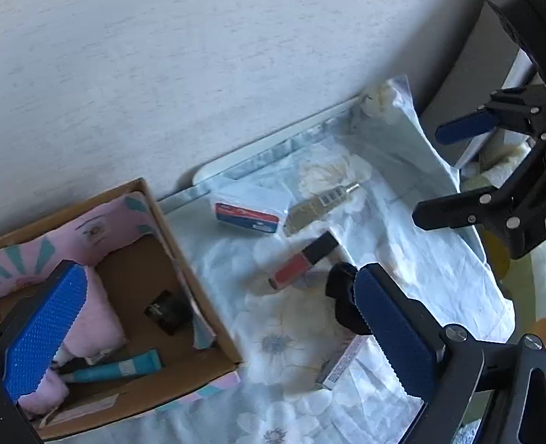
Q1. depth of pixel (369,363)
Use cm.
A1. 32.1

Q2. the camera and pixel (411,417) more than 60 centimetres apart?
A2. No

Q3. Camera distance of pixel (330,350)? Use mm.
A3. 323

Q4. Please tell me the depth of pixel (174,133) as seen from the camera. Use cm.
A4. 28.3

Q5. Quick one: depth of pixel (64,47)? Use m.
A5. 0.146

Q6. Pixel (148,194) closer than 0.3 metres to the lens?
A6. Yes

